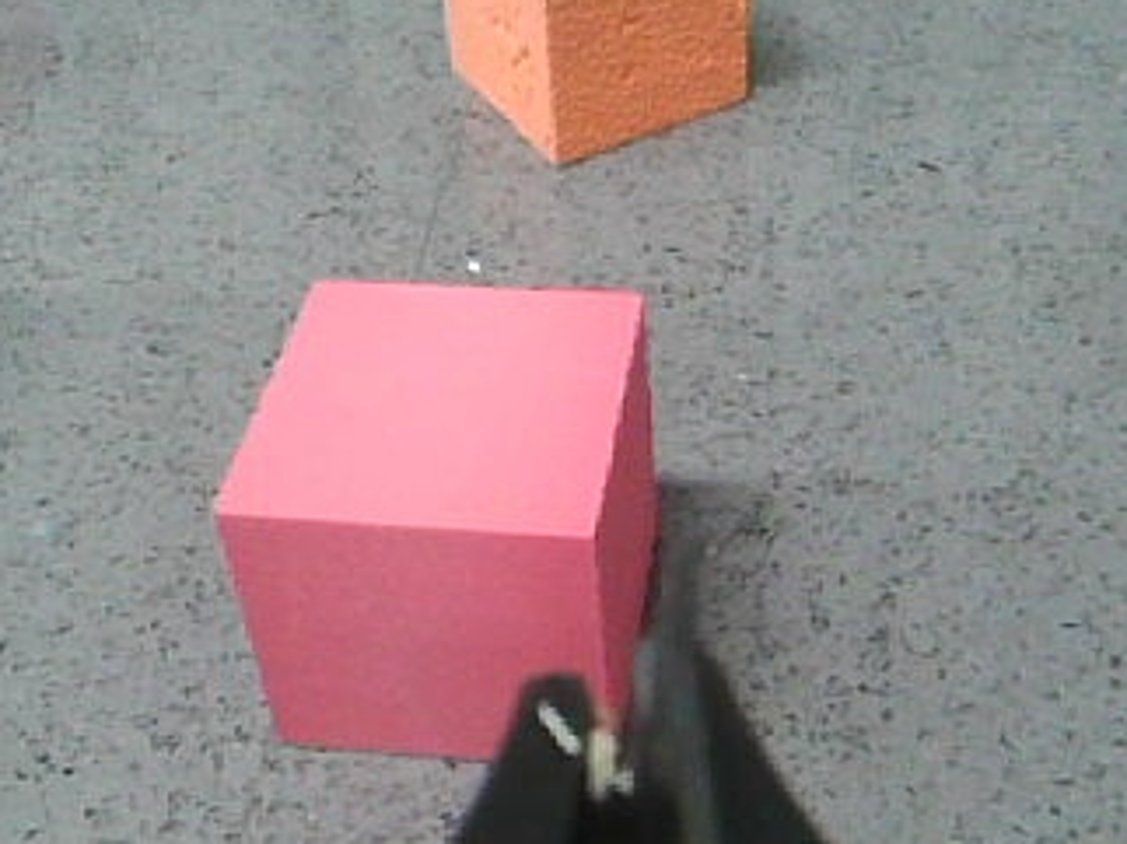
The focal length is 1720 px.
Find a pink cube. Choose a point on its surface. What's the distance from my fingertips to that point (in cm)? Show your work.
Where the fingertips would meet: at (638, 803), depth ≈ 11.7 cm
Pink cube: at (439, 509), depth ≈ 27.0 cm
Forward = object depth − fingertip depth = 27.0 − 11.7 = 15.3 cm
Right of the fingertips ≈ -2.7 cm
Down from the fingertips ≈ -0.4 cm
Total distance = √(forward² + right² + down²) = √(15.3² + (-2.7)² + (-0.4)²) = 15.5 cm
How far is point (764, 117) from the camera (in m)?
0.460
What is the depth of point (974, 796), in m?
0.293
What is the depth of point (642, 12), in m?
0.433
